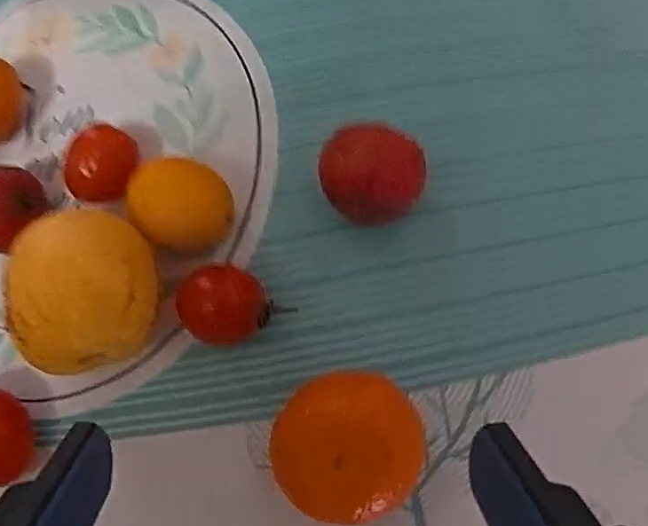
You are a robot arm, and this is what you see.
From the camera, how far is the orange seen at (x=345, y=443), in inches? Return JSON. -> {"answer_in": 5.6}
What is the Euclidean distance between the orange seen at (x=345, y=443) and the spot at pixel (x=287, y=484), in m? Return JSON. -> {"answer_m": 0.022}
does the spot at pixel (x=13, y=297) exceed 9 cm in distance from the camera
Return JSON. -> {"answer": true}
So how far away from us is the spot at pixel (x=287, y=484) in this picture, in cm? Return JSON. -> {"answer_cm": 14.6}
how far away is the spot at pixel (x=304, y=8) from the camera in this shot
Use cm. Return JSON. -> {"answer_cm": 21.1}
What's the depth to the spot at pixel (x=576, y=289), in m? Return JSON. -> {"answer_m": 0.182}
